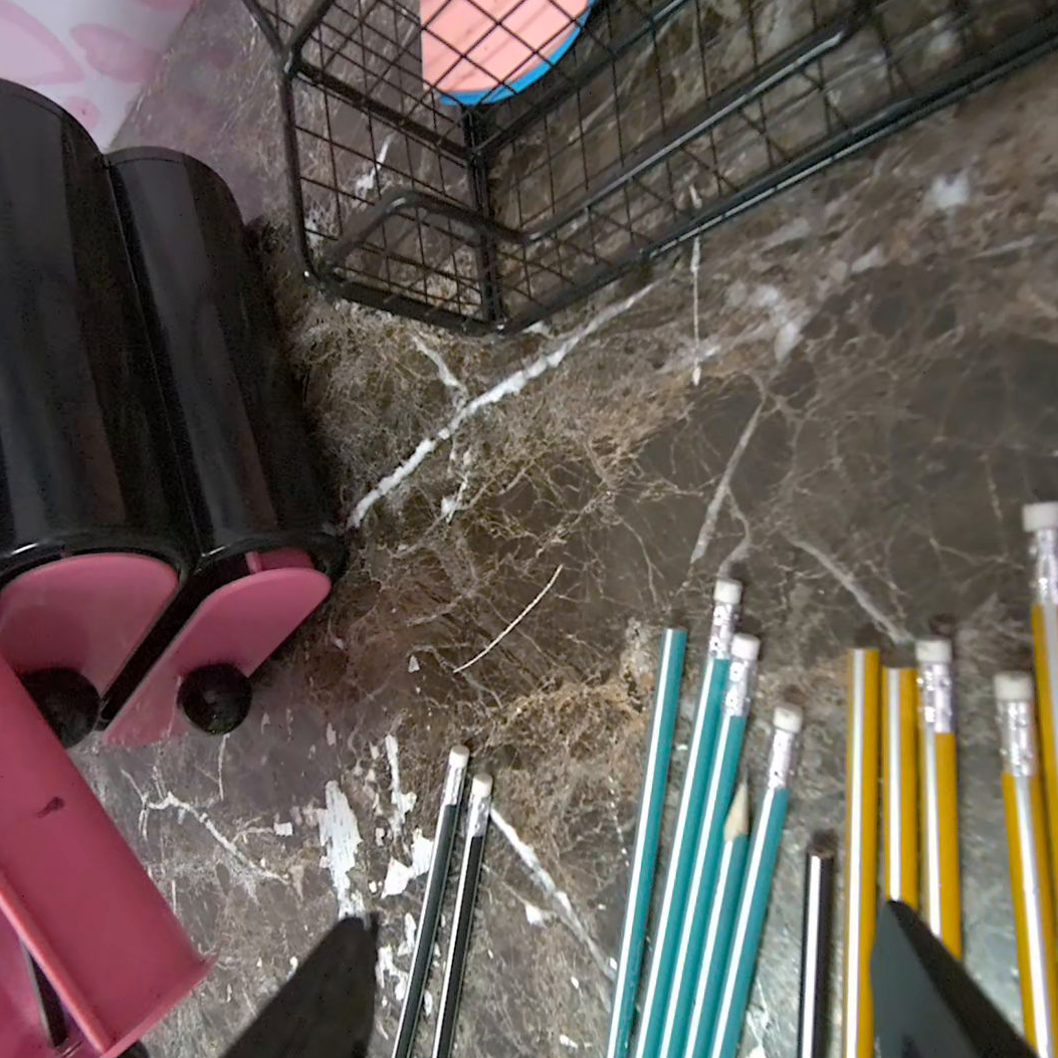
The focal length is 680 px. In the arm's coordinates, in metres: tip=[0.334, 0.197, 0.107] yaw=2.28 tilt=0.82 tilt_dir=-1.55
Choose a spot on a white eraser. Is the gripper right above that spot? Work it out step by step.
White eraser: pixel (1044, 512)
Going straight down, the gripper lands at: (841, 805)
Offset right in the picture ≈ 0.042 m
Offset up in the picture ≈ 0.064 m
Picture right, in the arm's axes = (cos(yaw), sin(yaw)) = (cos(2.28), sin(2.28)) = (-0.651, 0.759)
Picture up, in the arm's axes = (-sin(yaw), cos(yaw)) = (-0.759, -0.651)
Move = offset right × picture right + offset up × picture up = 0.042 × (-0.651, 0.759) + 0.064 × (-0.759, -0.651) = (-0.076, -0.010) m
Goal = tip + move = (0.334, 0.197) + (-0.076, -0.010) = (0.258, 0.187) m
Distance to move = √((-0.076)² + (-0.010)²) = 0.077 m
Lined up (within 0.02 m)? 0.077 ≥ 0.02, so no
